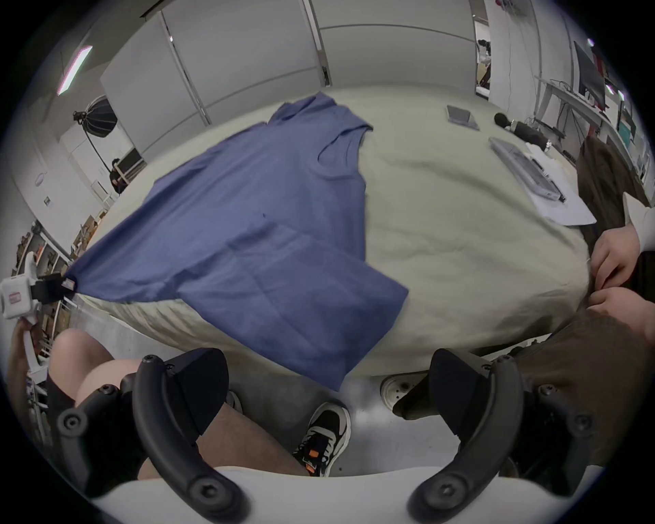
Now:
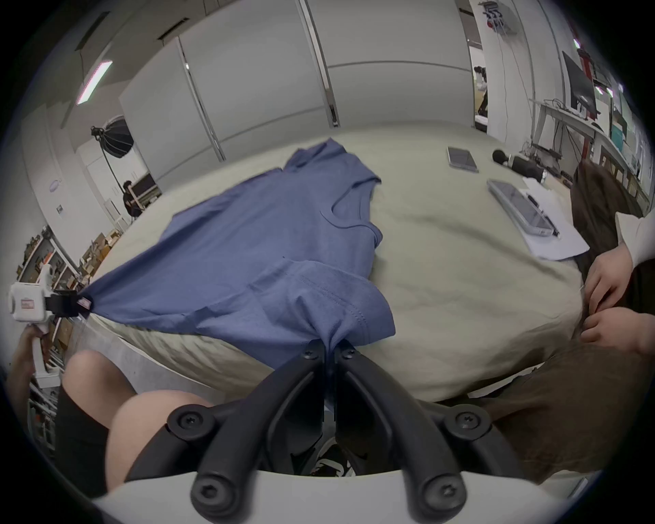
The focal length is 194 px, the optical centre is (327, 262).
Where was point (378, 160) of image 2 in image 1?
[370, 111]
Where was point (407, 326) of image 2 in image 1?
[404, 277]
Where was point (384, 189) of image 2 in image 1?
[376, 135]
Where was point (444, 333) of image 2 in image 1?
[447, 287]
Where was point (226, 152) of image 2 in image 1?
[212, 116]
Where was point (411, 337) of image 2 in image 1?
[409, 289]
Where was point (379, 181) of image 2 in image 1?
[370, 129]
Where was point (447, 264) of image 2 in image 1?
[447, 211]
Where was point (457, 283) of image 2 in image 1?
[460, 231]
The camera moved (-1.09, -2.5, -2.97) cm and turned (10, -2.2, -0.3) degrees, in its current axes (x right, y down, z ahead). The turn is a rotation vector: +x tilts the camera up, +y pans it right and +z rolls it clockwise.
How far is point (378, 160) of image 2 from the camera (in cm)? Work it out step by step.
Match in image 1: (370, 111)
Lens distortion: too large to triangulate
Depth: about 43.3 cm
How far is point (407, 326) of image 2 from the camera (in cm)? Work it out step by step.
Match in image 1: (404, 277)
Lens distortion: too large to triangulate
Depth: about 17.3 cm
